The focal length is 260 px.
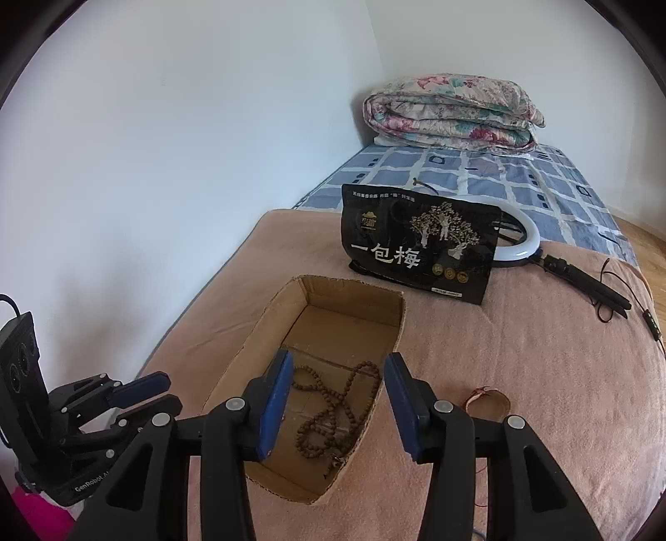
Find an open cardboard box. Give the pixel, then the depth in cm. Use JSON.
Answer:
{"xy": [249, 346], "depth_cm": 31.2}

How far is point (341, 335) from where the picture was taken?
0.353m

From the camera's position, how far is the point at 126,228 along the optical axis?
33.1 cm

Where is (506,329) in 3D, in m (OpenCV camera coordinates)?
(0.244, 0.056, 0.301)

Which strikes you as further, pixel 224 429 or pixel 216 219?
pixel 216 219

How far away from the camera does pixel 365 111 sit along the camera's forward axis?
85.4cm

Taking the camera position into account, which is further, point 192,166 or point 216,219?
point 216,219

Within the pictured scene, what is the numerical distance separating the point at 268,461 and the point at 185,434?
23.7cm

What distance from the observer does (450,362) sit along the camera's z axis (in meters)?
0.293

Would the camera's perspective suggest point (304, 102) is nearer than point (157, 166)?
No

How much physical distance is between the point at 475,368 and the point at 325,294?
231 millimetres

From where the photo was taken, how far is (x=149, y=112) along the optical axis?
0.940 feet

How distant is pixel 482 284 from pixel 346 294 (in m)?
0.191

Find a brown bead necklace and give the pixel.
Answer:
(329, 411)

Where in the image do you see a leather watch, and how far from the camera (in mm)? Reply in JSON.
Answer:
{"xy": [487, 402], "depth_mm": 241}

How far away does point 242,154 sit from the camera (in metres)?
0.517

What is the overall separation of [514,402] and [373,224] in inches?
12.43

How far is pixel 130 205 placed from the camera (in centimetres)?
32.6

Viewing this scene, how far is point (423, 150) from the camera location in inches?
34.31

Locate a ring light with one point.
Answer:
[523,246]

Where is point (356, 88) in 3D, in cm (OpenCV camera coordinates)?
(9.8, -87.7, 86.1)

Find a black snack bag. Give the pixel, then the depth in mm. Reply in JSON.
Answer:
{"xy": [421, 249], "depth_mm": 350}
